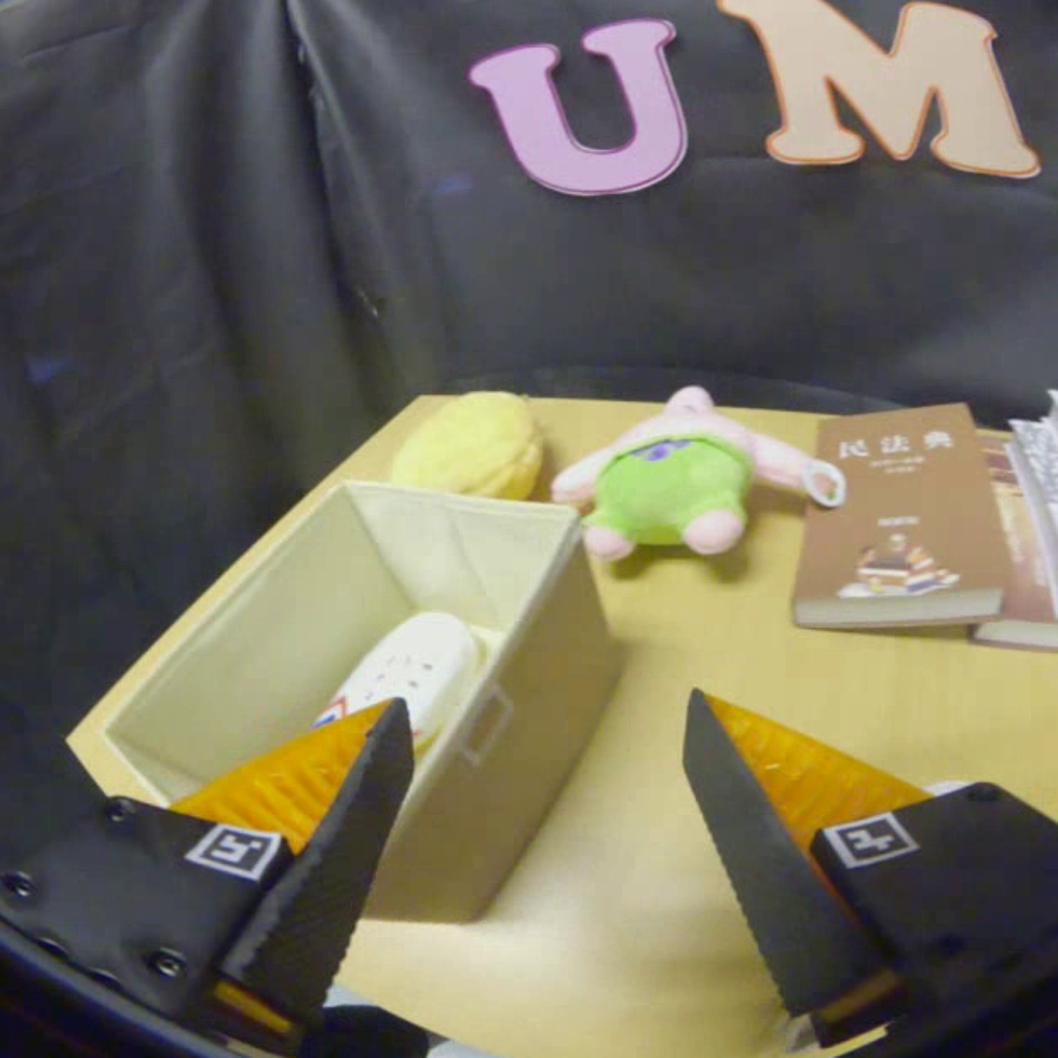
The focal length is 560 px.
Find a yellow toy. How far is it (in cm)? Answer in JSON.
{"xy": [468, 455], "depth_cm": 53.2}
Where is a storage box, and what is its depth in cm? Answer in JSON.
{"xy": [385, 553], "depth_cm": 40.2}
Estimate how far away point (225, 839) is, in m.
0.06
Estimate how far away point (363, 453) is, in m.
0.77
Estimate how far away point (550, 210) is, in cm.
72.8
